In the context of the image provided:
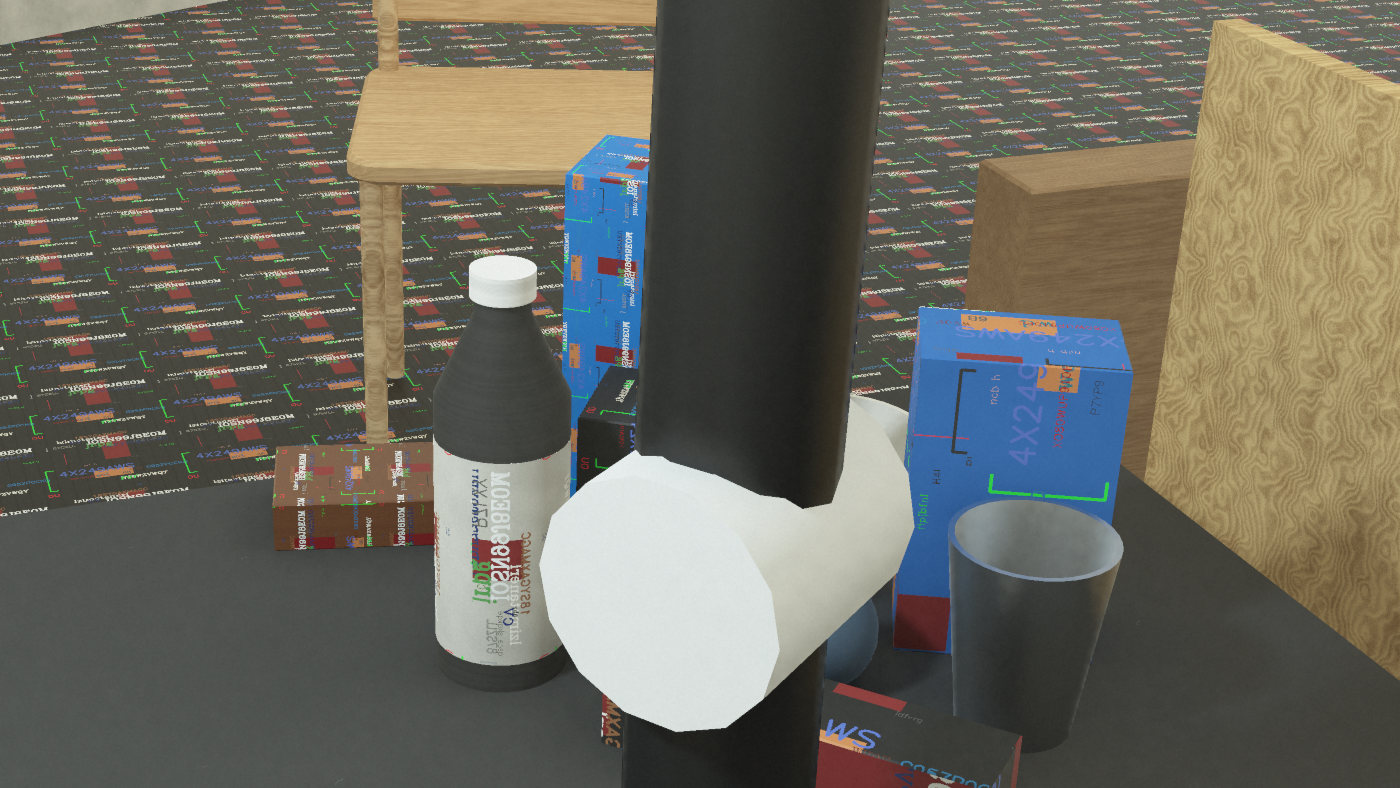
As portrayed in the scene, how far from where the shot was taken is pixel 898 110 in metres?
4.318

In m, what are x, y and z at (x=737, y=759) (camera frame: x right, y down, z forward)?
(0.013, 0.126, 0.710)

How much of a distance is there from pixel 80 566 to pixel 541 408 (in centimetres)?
29.6

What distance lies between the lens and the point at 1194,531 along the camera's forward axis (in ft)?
3.747

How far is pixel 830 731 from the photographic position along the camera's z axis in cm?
88.3

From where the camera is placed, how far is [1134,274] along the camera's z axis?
225.6cm

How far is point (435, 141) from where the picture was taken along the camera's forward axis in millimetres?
2537

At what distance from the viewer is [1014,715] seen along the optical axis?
3.046 feet

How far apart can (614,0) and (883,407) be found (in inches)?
66.68

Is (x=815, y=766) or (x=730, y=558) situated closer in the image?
(x=730, y=558)

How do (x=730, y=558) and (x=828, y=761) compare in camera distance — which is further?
(x=828, y=761)

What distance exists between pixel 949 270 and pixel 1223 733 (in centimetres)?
255.9

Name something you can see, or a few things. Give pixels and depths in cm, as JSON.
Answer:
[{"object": "cup", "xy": [1027, 619], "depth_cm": 90.0}, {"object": "bottle", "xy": [498, 486], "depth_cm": 92.0}]

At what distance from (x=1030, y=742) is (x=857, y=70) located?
0.422 m

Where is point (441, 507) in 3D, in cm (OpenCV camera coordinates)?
(-11.8, 5.2, 94.1)

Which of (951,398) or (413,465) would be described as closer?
(951,398)

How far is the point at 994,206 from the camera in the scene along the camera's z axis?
7.321 ft

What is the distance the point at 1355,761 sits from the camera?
0.946 m
